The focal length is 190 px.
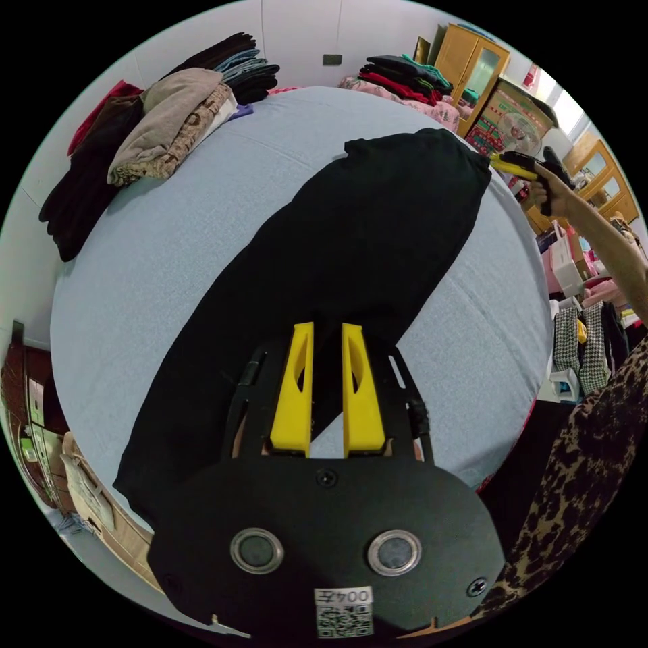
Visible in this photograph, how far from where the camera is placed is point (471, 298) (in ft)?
0.67

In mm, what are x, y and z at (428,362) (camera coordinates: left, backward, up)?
(-112, -186, -35)

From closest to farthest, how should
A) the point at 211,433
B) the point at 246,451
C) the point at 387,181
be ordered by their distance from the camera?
the point at 246,451 → the point at 211,433 → the point at 387,181

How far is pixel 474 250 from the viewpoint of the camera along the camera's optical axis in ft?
0.72

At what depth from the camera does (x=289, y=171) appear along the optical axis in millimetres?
230

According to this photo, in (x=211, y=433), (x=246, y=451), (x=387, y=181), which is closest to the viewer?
(x=246, y=451)

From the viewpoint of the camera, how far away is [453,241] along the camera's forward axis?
0.21m

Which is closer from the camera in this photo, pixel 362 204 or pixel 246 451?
pixel 246 451

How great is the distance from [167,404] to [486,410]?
1.301 feet

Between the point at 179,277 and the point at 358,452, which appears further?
the point at 179,277

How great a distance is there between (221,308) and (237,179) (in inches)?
8.76

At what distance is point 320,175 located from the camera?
21.8 centimetres

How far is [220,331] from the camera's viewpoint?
0.607ft

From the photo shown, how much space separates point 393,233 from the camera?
0.20 m

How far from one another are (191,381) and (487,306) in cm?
38.4

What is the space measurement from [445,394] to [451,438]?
0.184 ft

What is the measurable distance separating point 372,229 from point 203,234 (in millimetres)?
221

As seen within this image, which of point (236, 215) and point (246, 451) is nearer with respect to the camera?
point (246, 451)

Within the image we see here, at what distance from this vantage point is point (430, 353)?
0.19 metres

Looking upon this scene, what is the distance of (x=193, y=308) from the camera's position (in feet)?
0.61

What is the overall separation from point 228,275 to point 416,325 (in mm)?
213

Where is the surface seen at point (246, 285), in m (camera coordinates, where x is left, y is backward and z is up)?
(0.086, -0.192, 0.048)

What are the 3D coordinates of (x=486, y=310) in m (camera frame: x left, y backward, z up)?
(-0.219, -0.203, 0.027)
